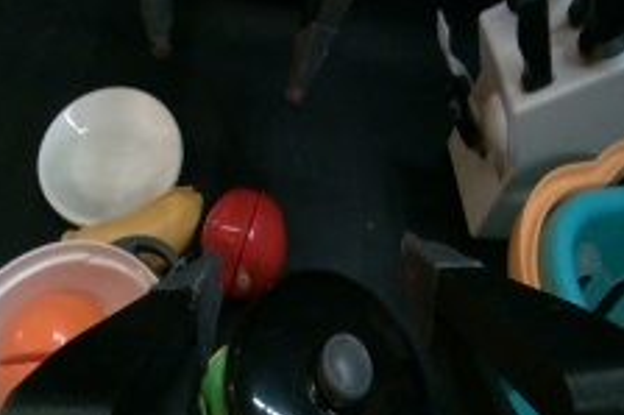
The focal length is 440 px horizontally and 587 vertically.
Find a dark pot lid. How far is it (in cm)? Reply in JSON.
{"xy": [327, 402], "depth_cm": 20.9}
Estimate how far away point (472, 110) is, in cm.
28.9
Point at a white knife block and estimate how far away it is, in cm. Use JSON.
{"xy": [586, 110], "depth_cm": 24.5}
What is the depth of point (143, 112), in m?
0.34
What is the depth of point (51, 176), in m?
0.31
